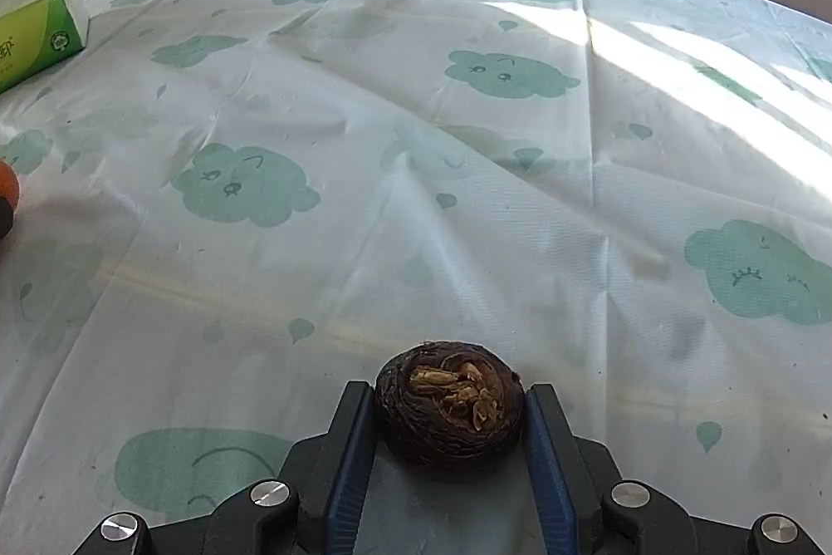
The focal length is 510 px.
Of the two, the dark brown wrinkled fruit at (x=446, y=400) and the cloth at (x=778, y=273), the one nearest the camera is the dark brown wrinkled fruit.
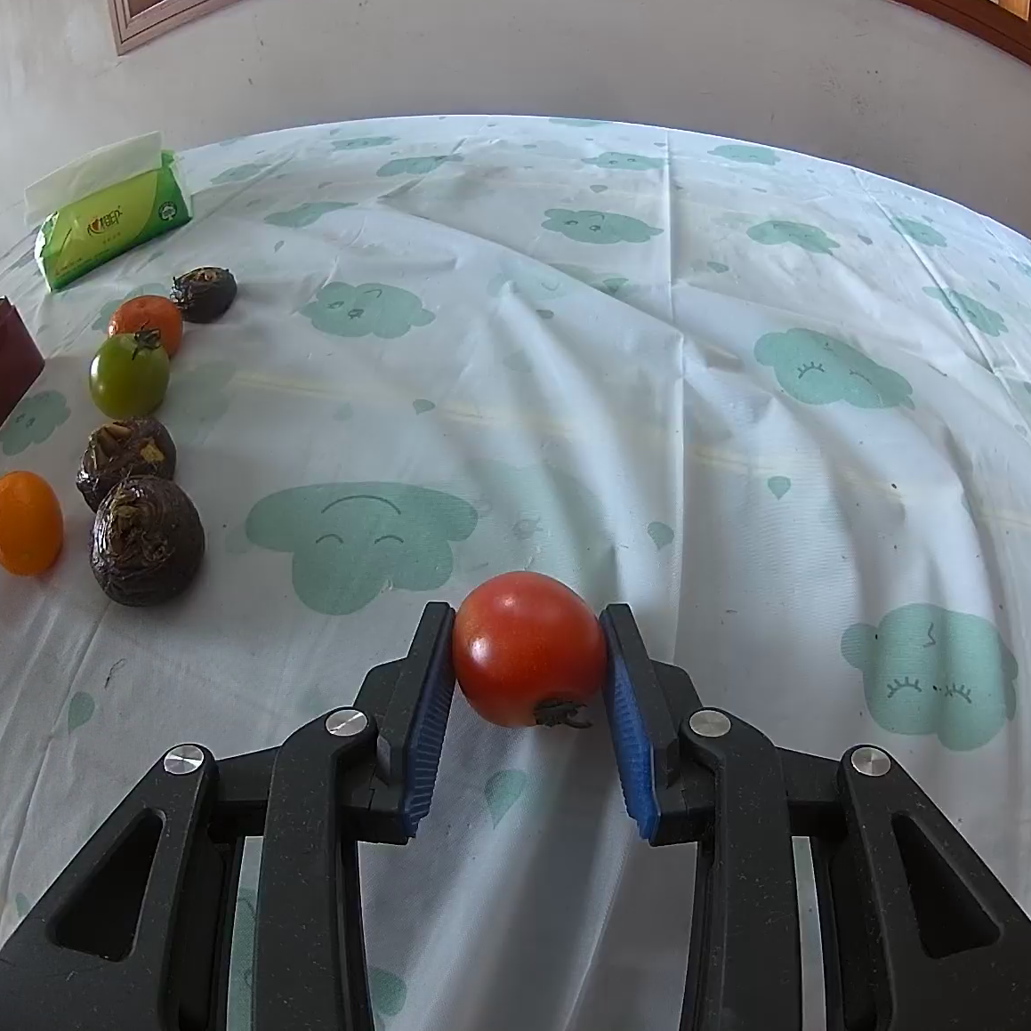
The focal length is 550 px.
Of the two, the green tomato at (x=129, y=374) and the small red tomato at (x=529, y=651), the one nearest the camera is the small red tomato.
